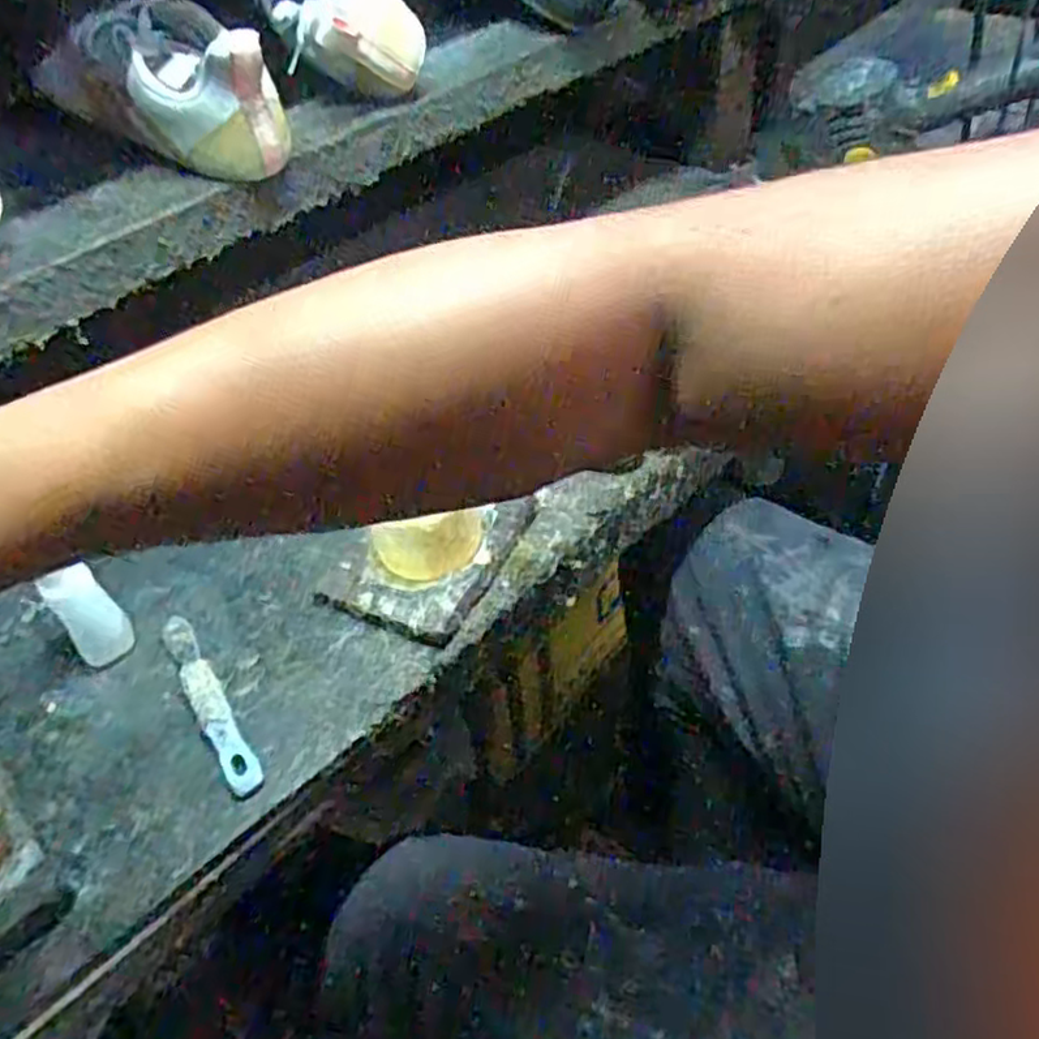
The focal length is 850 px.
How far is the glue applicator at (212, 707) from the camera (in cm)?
48.3
